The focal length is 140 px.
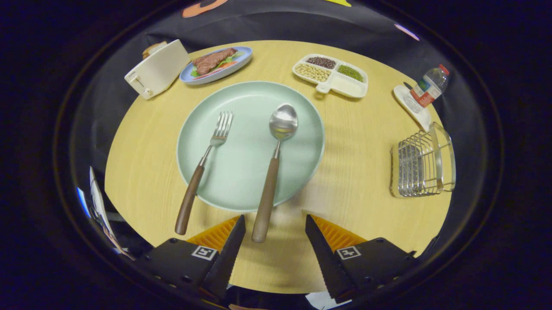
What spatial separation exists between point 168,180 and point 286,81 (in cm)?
30.6

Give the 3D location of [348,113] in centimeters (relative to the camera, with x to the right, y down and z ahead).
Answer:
(11.8, -8.8, 20.7)

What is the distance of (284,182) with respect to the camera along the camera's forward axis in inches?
6.44

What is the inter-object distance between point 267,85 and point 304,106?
75mm

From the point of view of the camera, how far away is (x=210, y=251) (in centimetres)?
6.2

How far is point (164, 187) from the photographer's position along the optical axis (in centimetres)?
17.3

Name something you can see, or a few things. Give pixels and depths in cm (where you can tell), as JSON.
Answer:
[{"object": "plastic bottle", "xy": [429, 86]}, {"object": "cream toaster", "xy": [157, 69]}, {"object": "fork", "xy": [199, 170], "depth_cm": 15.1}, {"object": "spoon", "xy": [272, 172], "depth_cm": 15.2}, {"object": "pale green plate", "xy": [297, 163], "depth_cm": 17.2}, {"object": "small white dish", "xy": [424, 118]}]

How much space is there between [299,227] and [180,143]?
0.706 ft

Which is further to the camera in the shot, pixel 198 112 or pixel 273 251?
pixel 198 112

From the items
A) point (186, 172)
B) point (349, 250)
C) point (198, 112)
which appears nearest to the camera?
point (349, 250)

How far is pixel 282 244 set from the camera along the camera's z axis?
147 mm

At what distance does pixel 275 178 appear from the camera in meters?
0.149

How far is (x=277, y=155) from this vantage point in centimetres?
17.1

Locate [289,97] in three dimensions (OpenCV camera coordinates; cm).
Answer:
(1.5, -10.7, 19.5)

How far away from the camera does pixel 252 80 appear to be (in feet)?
0.794

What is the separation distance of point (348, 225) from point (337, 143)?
0.136m

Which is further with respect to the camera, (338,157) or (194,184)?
(338,157)

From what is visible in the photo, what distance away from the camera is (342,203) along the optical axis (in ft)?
0.531
